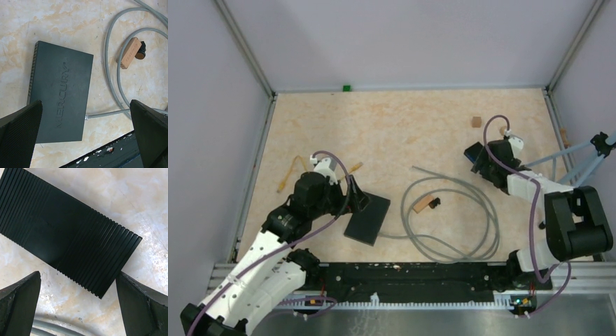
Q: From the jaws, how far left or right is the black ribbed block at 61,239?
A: Left: 1.5 centimeters
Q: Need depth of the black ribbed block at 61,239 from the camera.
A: Around 13.8 centimeters
